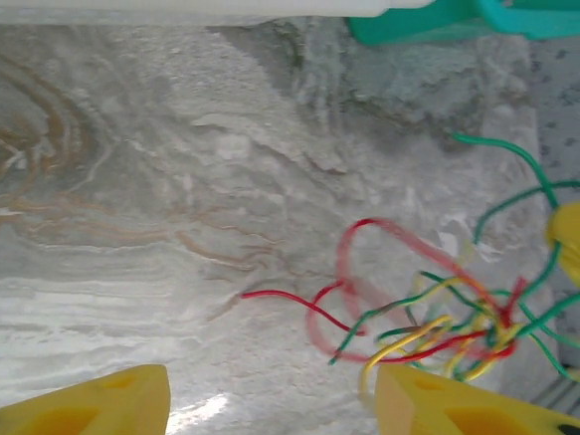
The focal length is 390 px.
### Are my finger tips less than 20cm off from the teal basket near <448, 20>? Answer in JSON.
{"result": false}

